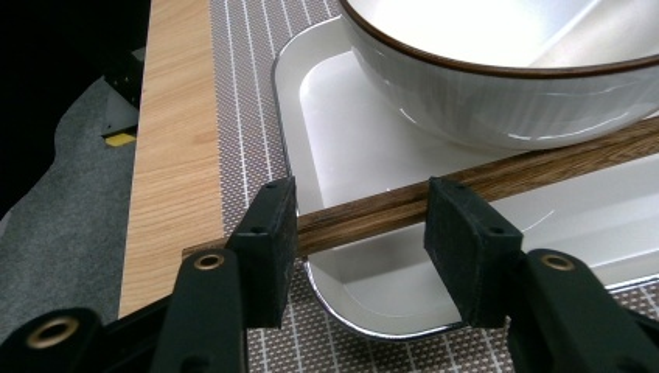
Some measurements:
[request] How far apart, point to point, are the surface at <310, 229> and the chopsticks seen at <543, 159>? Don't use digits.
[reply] seven centimetres
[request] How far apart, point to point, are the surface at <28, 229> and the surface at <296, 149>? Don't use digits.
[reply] one hundred twenty-seven centimetres
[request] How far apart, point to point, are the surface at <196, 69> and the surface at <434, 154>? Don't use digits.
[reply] fifteen centimetres
